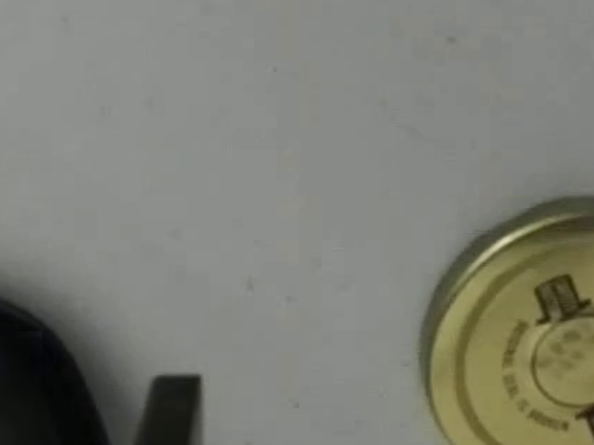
How far is point (157, 135) from where the picture was taken? I'd say 0.207 m.
Say whether the lid at (584, 348) is located less than 0.1 m from the camera that shot this. (yes/no) no
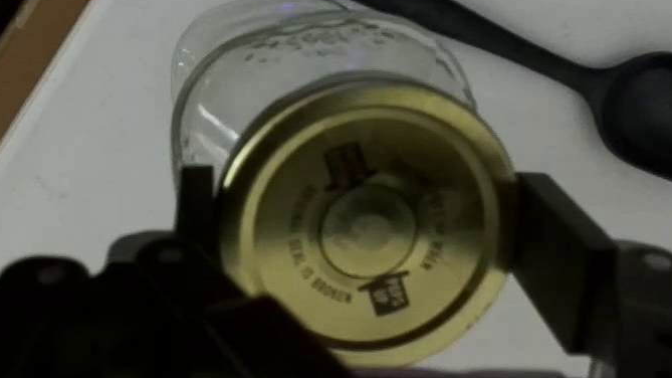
How far is the lid at (366, 226) from where the picture was taken? I'd say 0.155 m.
Say whether point (86, 7) is located less than 0.2 m from the camera that shot this. (yes/no) no
